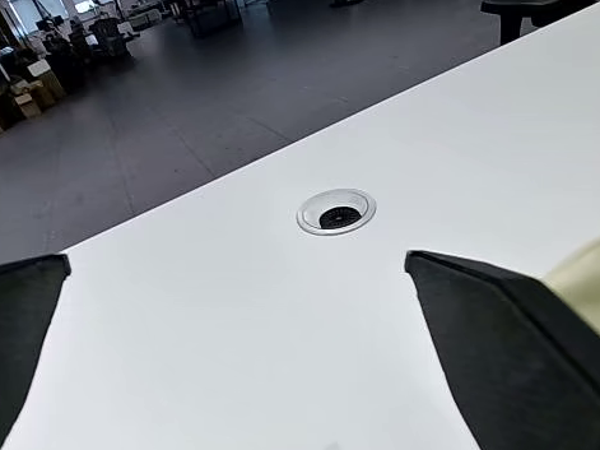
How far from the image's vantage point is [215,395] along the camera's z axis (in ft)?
0.744

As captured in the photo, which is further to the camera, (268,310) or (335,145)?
(335,145)

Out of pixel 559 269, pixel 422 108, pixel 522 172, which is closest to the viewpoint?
pixel 559 269

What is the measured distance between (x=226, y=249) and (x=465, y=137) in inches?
10.52

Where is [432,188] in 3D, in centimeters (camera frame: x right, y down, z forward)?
(11.6, -3.2, 35.6)

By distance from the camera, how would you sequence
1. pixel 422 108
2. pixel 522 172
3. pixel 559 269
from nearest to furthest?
pixel 559 269 → pixel 522 172 → pixel 422 108

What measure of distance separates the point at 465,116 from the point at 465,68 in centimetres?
15.0

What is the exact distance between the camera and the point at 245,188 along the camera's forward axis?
433 millimetres

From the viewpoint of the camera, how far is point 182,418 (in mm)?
218

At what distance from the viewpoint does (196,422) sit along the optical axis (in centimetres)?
21.4

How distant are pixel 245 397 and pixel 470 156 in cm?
30.1

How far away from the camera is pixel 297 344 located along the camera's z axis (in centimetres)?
24.7

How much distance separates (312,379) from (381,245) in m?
0.126

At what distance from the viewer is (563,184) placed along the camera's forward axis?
0.321 metres

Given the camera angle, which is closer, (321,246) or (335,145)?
(321,246)

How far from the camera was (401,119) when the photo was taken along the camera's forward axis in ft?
1.580

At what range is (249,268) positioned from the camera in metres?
0.322

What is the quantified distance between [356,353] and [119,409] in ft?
0.513

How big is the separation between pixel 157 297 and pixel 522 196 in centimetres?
30.5

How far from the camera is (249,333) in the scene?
0.264 m

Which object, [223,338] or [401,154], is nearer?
[223,338]

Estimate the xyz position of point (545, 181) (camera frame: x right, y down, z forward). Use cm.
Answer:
(19.3, -3.3, 32.9)

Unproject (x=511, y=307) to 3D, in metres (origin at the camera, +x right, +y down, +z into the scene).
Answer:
(0.034, 0.014, 0.065)
